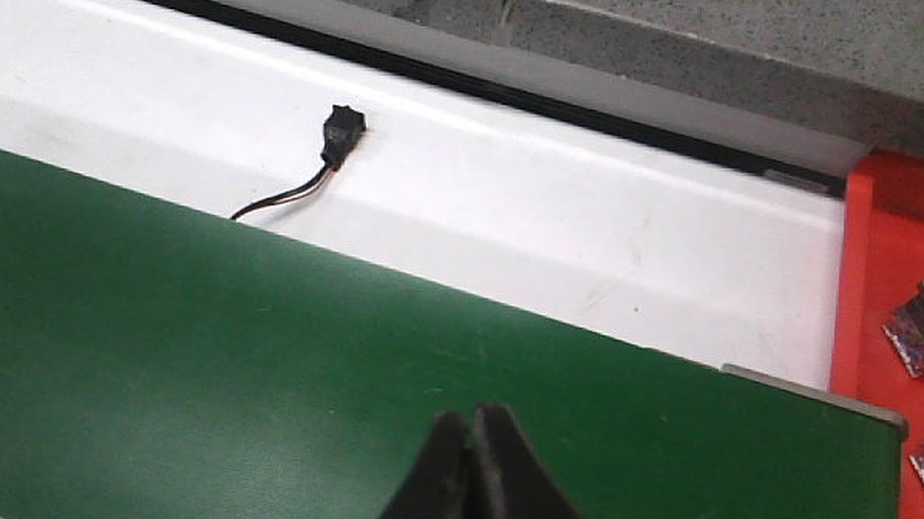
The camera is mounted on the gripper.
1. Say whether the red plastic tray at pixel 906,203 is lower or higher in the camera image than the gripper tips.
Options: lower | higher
higher
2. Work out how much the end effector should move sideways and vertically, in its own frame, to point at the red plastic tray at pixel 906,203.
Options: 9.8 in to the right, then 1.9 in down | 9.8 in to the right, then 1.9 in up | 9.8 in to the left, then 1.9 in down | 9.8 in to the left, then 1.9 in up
9.8 in to the right, then 1.9 in down
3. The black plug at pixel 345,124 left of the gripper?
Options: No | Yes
Yes
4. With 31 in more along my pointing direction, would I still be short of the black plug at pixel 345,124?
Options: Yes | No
No
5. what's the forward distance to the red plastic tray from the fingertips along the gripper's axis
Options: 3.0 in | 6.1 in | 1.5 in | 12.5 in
12.5 in
